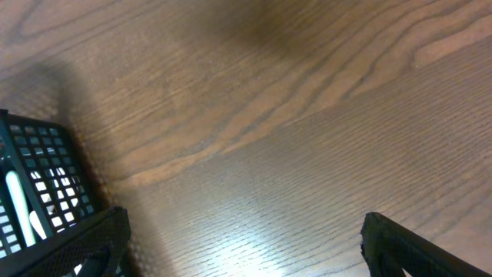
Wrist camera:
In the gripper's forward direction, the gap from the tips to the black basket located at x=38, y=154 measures 14.0 centimeters.
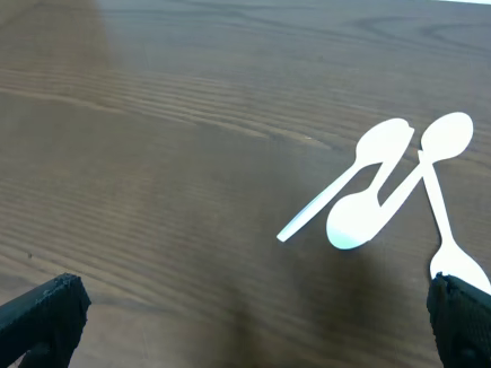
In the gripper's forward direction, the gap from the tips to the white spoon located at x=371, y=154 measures 23.7 centimeters.
